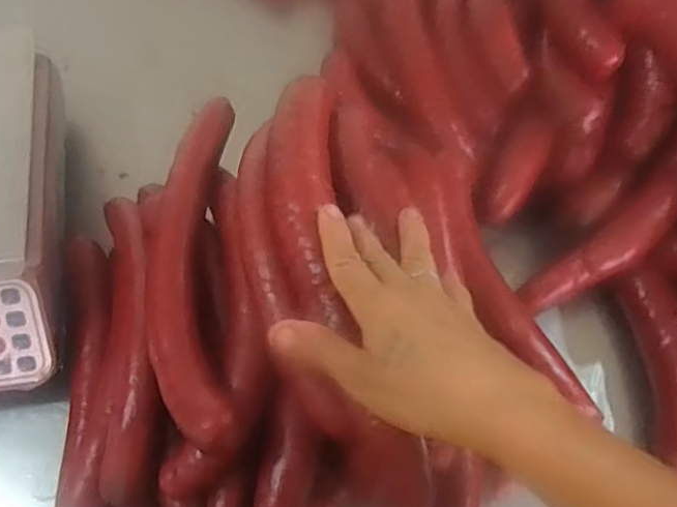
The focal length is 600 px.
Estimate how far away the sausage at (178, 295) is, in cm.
41.9
